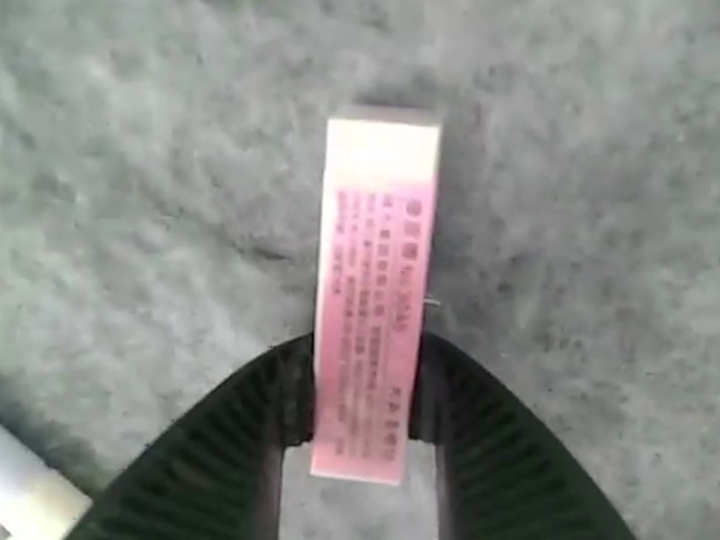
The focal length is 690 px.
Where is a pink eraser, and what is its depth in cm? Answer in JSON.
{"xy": [382, 219], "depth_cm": 10.1}
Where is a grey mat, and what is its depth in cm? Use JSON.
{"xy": [674, 110], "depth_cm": 10.7}
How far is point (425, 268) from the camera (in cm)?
10.4
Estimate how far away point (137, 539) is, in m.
0.082
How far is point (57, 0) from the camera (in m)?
0.103
